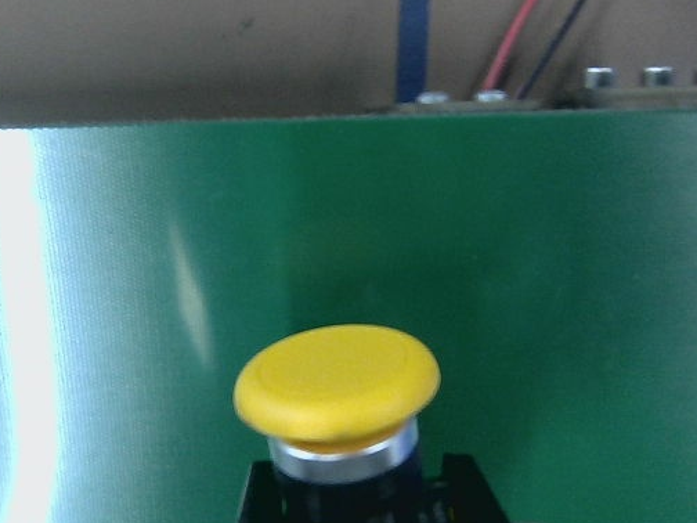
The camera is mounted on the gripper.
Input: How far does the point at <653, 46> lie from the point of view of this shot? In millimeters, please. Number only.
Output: 226
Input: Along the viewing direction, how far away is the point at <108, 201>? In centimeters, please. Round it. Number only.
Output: 16
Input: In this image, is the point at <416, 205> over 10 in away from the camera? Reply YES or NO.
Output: NO
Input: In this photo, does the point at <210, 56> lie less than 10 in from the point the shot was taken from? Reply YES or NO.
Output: YES
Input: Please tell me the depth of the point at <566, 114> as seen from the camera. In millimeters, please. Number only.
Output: 158
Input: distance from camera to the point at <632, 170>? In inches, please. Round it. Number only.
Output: 6
